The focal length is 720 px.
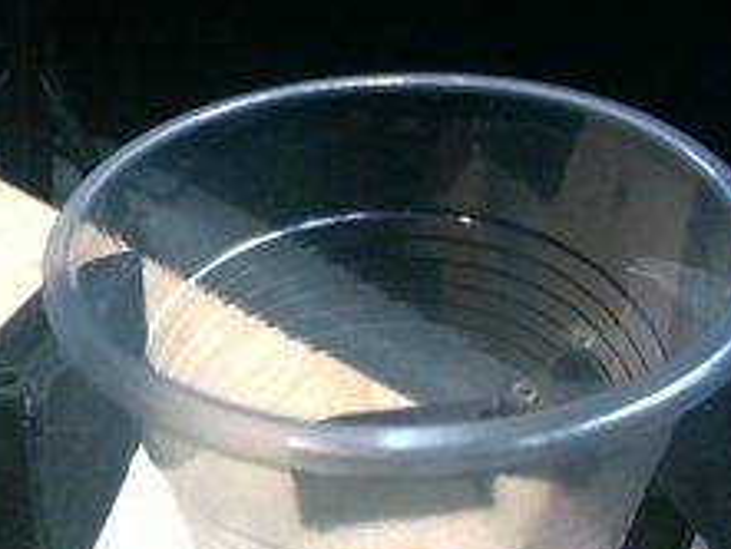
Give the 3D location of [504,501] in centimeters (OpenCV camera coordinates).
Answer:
(1.2, 2.0, 6.4)

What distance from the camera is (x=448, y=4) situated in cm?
97.0

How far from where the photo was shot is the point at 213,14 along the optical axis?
3.753ft

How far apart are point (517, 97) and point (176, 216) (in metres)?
0.053

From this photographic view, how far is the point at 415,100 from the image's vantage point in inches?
4.59

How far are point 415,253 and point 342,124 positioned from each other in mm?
29

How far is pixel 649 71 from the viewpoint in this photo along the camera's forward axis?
2.916 ft

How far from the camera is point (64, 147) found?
1.370 m

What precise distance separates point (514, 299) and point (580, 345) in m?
0.016

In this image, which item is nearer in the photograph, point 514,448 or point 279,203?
point 514,448

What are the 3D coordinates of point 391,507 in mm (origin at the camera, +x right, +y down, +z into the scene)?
(2, 20, 62)

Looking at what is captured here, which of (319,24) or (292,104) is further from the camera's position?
(319,24)

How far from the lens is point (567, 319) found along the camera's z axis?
0.387 feet

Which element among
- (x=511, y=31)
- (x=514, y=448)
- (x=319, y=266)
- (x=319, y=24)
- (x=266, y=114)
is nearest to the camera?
(x=514, y=448)

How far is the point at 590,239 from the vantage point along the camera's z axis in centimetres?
10.7

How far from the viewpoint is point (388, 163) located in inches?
4.92
